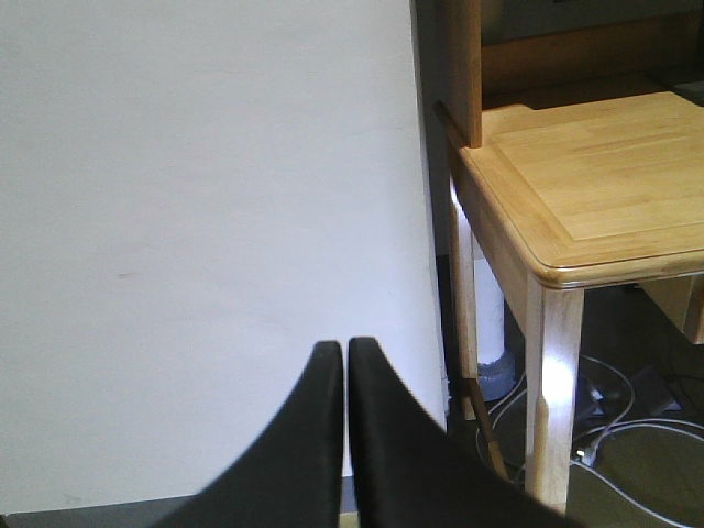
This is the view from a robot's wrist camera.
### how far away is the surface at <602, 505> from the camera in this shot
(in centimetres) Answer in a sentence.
Its depth is about 109.1 centimeters.

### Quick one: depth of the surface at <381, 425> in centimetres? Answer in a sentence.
I'd estimate 8.3 centimeters.

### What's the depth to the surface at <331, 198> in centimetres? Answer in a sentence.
It's about 76.3 centimeters away.

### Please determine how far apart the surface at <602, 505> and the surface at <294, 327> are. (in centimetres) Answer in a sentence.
That's roughly 73.6 centimeters.

